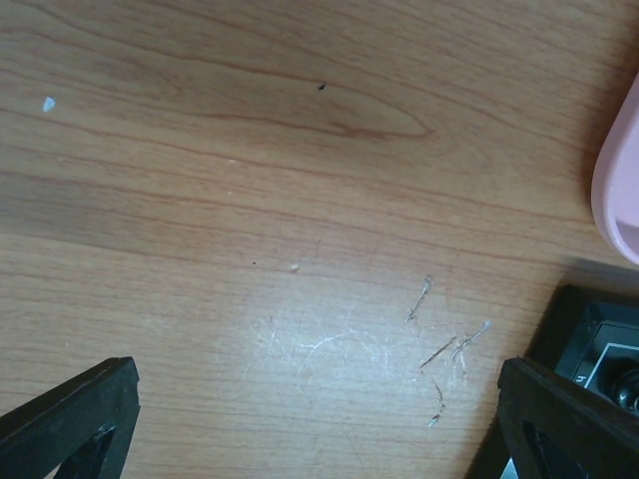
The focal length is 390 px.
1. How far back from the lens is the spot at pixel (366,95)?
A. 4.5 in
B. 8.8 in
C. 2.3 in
A
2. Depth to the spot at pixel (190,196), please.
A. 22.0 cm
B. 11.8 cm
B
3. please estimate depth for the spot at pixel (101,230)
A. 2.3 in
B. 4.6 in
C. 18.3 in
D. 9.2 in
B
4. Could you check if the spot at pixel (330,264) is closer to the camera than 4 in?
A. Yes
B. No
B
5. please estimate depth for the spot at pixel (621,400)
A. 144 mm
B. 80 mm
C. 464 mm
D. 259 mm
A
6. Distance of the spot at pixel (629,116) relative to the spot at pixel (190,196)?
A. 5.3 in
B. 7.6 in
A
